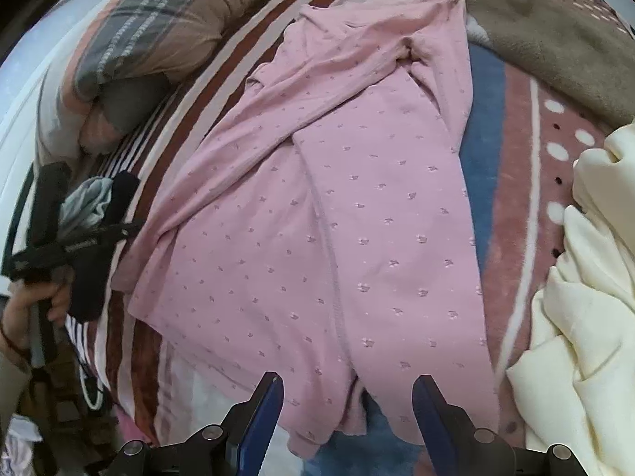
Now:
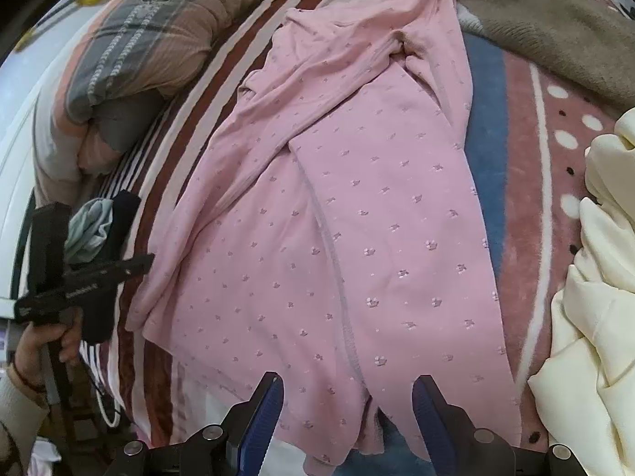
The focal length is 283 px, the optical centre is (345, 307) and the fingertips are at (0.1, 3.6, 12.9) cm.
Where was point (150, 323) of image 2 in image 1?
[143, 301]
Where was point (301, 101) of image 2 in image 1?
[307, 96]
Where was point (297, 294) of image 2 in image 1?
[291, 279]
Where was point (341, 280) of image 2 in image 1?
[335, 265]
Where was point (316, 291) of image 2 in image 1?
[310, 277]
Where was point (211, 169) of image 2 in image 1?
[213, 155]
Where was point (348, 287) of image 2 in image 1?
[342, 273]
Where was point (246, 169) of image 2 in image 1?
[247, 157]
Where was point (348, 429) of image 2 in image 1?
[333, 408]
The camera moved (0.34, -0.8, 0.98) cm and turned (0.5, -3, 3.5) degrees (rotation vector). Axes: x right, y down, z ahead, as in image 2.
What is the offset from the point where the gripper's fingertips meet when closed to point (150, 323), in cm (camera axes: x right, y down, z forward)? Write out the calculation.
Same point in image 1: (143, 301)
Lens distortion: too large to triangulate
Depth by eye ≈ 26.0 cm
Right of the camera ≈ -21.7 cm
Down from the camera ≈ 1.7 cm
Offset = (right, down, depth) - fingertips = (-21.7, 1.7, 26.0) - (0.1, 3.6, 12.9) = (-21.8, -1.9, 13.1) cm
Between the fingers? no
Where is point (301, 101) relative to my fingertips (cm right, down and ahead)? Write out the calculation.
Same point in image 1: (307, 96)
Lens distortion: too large to triangulate
Depth by eye ≈ 22.3 cm
Right of the camera ≈ -4.3 cm
Down from the camera ≈ -20.6 cm
Offset = (right, down, depth) - fingertips = (-4.3, -20.6, 22.3) - (0.1, 3.6, 12.9) = (-4.4, -24.2, 9.4) cm
Between the fingers? no
